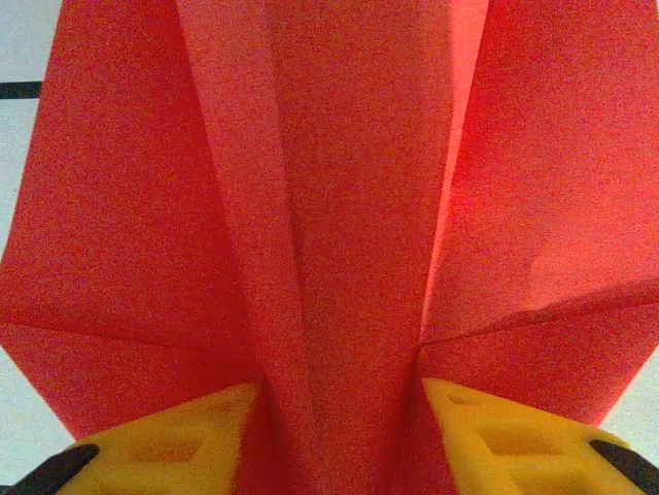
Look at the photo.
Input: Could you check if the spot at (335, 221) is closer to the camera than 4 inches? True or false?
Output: true
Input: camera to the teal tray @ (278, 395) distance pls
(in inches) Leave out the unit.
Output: no teal tray visible
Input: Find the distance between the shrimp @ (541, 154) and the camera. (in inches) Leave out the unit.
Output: not found
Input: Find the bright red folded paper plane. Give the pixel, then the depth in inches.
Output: (340, 206), 3 inches
